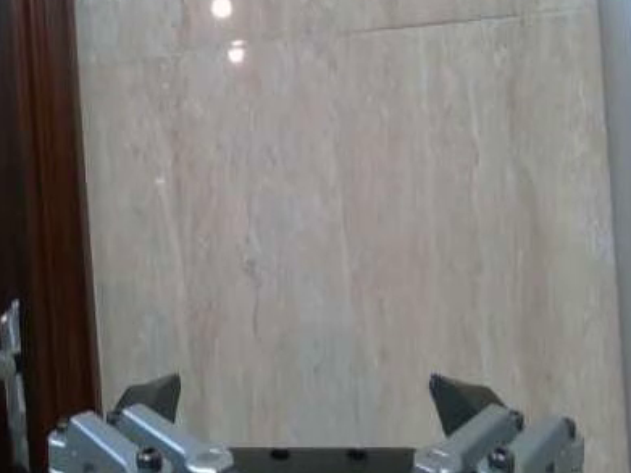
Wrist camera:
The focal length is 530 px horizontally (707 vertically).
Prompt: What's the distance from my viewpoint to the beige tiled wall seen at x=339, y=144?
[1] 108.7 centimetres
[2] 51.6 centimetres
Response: [2]

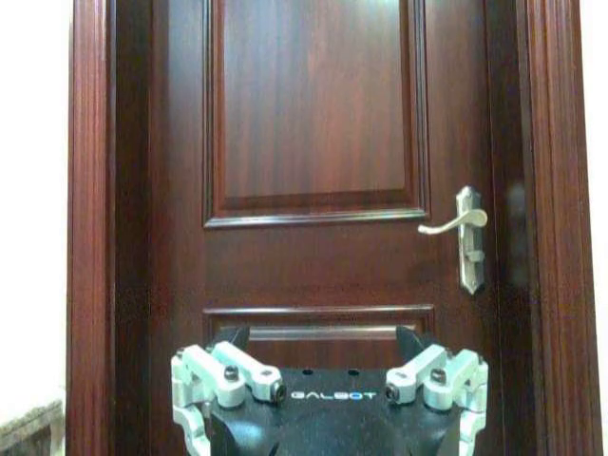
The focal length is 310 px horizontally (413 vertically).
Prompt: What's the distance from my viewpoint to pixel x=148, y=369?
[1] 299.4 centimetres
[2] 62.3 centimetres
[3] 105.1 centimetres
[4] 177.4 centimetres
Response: [2]

